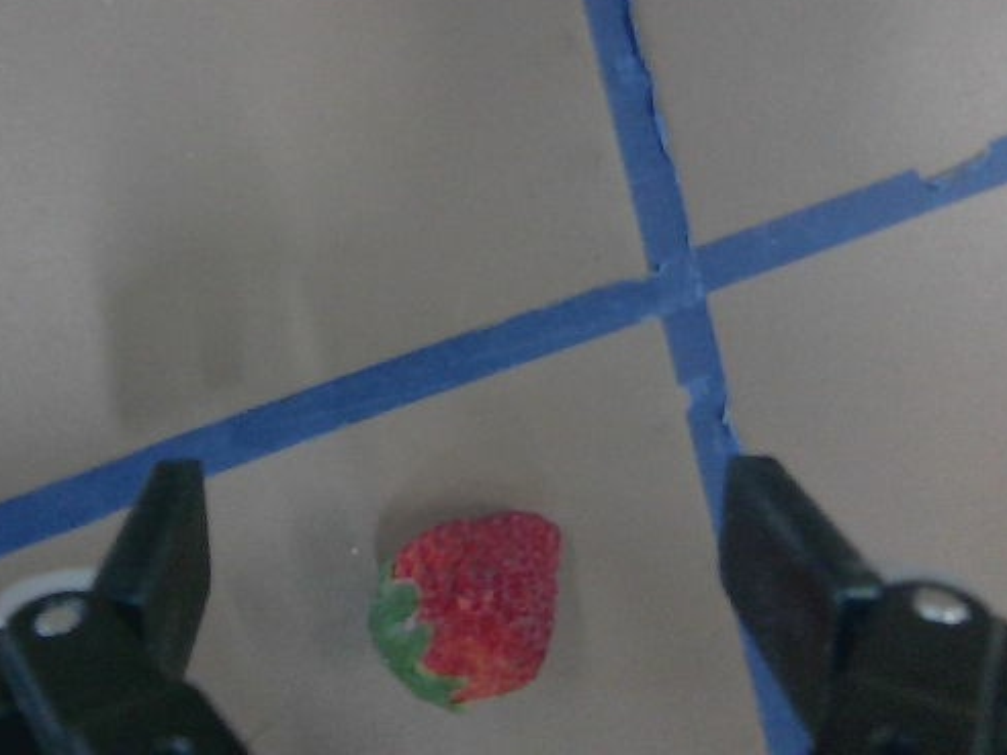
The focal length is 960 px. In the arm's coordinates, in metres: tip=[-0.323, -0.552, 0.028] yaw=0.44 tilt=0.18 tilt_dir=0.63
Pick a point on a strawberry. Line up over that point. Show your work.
Strawberry: pixel (463, 612)
Going straight down, the gripper lands at: (434, 440)
Gap right in the image ≈ 0.000 m
Gap up in the image ≈ -0.022 m
Image right, in the arm's axes = (cos(yaw), sin(yaw)) = (cos(0.44), sin(0.44)) = (0.905, 0.426)
Image up, in the arm's axes = (-sin(yaw), cos(yaw)) = (-0.426, 0.905)
Move = gap right × image right + gap up × image up = 0.000 × (0.905, 0.426) + (-0.022) × (-0.426, 0.905) = (0.009, -0.020) m
Target = tip + move = (-0.323, -0.552) + (0.009, -0.020) = (-0.314, -0.572) m
Distance to move = √(0.009² + (-0.020)²) = 0.022 m
Lined up before the move (within 0.02 m)? 0.022 ≥ 0.02, so no
